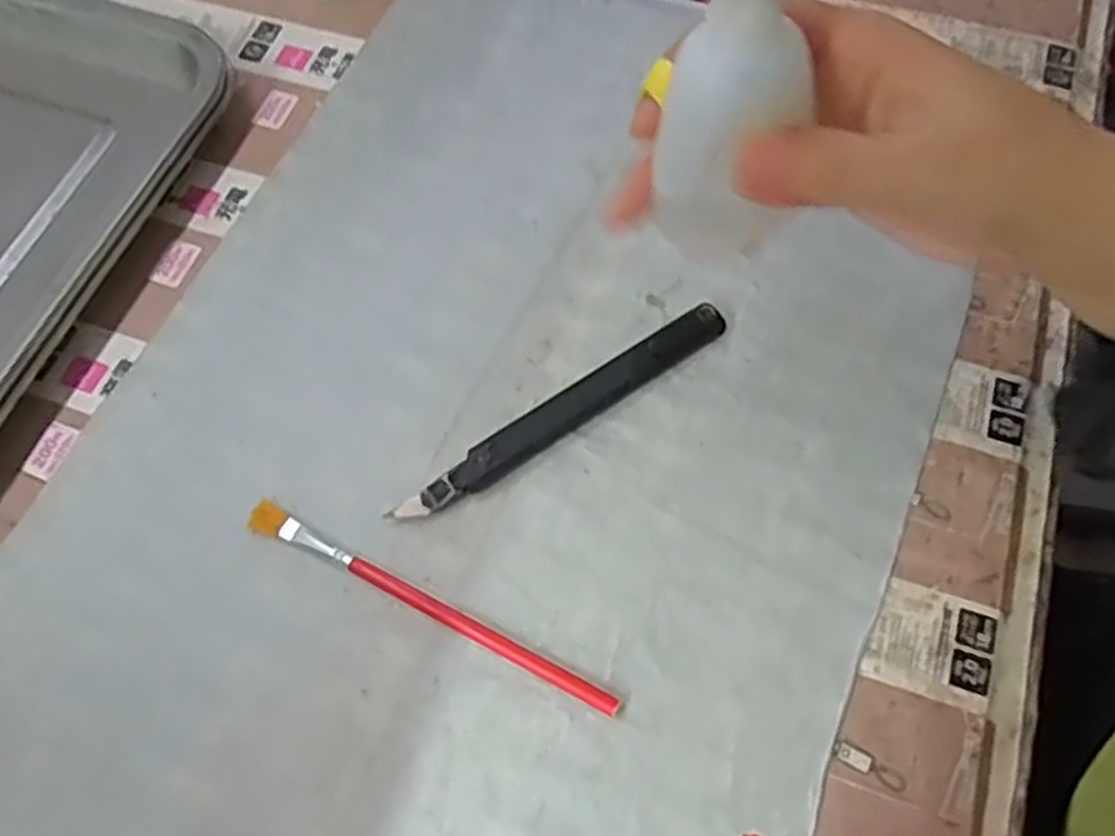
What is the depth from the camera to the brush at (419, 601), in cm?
30.1
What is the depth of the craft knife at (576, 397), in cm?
32.7
